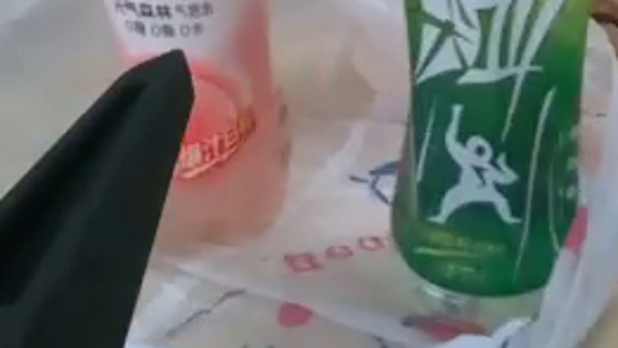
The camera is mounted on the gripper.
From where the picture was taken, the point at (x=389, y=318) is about 296 millimetres away.
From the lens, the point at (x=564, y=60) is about 234 millimetres away.
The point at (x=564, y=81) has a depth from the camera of 240 millimetres.
